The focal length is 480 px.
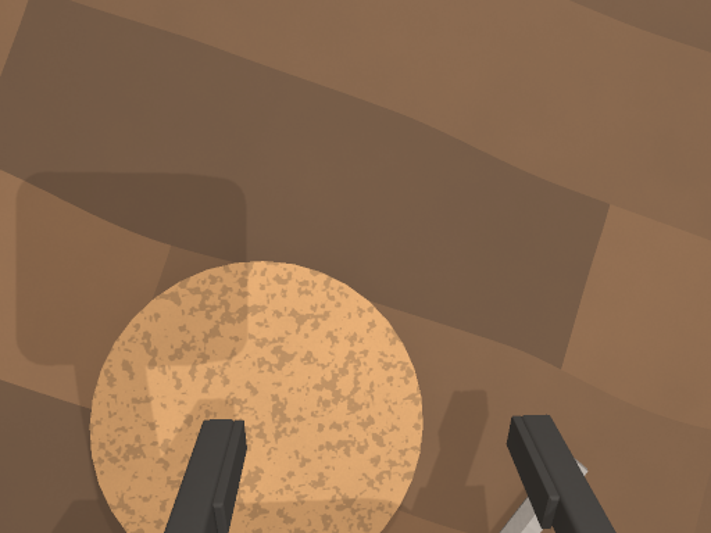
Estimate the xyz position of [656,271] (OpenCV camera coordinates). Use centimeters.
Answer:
(9.9, 0.2, 16.0)

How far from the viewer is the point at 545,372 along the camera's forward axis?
0.514 ft

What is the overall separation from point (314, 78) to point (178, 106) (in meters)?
0.042

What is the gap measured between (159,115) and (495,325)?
123mm

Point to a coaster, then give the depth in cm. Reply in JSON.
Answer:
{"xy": [274, 375], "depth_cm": 14.5}

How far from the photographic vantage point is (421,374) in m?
0.153

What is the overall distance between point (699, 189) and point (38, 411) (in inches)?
8.69

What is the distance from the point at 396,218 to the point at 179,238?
0.067 m

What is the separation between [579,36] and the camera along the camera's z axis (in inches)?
6.21

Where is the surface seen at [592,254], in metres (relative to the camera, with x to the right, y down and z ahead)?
(0.077, -0.004, 0.158)

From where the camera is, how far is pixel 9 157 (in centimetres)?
14.3

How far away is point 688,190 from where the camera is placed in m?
0.161

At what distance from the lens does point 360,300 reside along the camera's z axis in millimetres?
148

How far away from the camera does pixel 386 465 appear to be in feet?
0.486

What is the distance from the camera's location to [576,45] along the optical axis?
0.158 m
